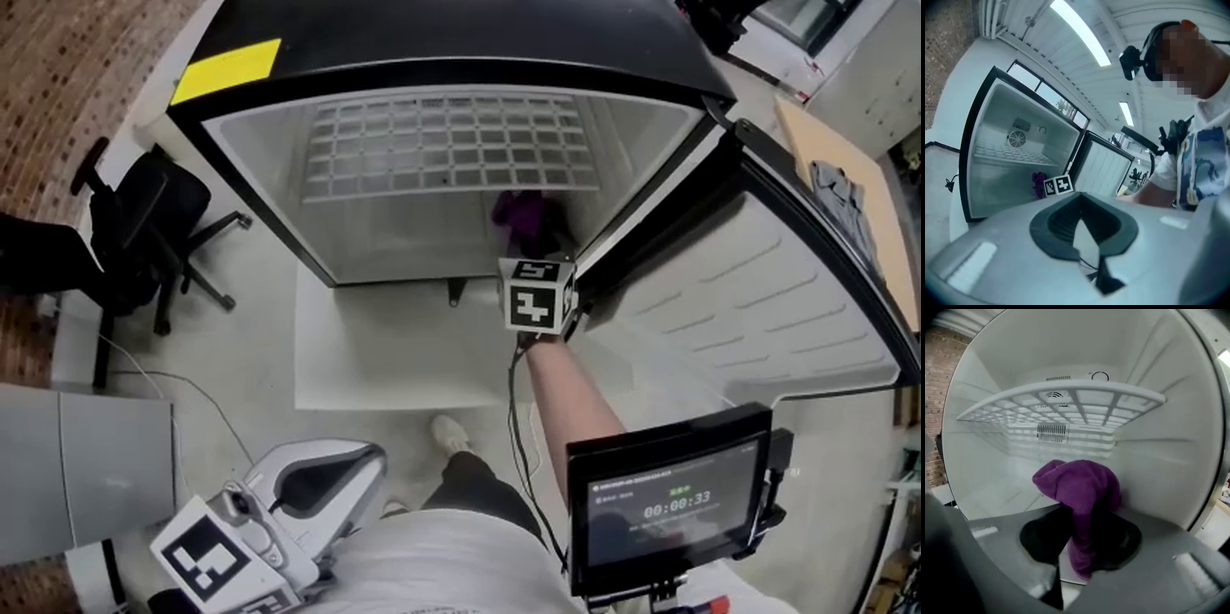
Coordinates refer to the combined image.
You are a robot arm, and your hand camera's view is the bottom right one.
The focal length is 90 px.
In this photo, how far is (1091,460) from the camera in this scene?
0.222 meters

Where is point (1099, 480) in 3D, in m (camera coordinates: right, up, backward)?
(0.022, -0.019, -0.088)

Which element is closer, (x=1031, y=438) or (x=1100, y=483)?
(x=1100, y=483)

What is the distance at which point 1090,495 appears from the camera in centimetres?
8.2

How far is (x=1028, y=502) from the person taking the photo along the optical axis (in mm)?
194

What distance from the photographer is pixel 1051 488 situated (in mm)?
96

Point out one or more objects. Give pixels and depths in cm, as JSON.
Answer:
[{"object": "purple cloth", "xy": [1080, 485], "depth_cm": 8.4}]

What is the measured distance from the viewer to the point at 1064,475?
0.091 meters

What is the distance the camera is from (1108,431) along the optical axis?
0.199 metres

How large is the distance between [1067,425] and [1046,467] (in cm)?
15.3

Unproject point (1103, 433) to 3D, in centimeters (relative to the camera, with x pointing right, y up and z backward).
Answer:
(6.2, 6.8, -20.3)

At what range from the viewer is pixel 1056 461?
11.1cm

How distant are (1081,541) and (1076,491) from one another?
0.219 ft

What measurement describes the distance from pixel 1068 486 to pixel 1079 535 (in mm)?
62

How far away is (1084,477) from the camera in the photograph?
86 mm

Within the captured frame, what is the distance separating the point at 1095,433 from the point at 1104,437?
0.024m

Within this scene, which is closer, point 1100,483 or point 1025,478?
point 1100,483

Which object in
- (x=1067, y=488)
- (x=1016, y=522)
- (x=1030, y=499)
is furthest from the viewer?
(x=1030, y=499)
